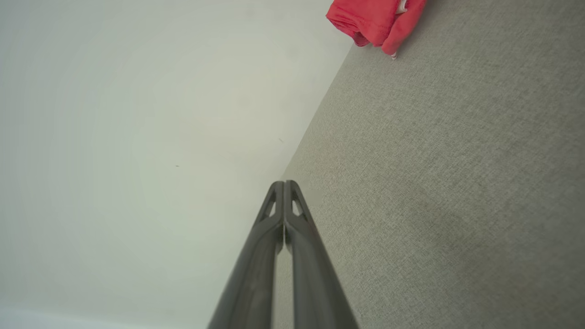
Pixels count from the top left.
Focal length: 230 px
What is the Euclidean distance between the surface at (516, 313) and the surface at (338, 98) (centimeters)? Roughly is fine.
approx. 35cm
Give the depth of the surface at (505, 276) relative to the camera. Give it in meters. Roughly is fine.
approx. 0.12m
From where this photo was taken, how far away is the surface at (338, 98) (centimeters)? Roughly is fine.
approx. 39cm
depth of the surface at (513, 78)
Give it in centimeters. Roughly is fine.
approx. 14cm
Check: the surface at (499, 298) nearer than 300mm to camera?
yes
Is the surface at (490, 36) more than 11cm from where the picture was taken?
yes
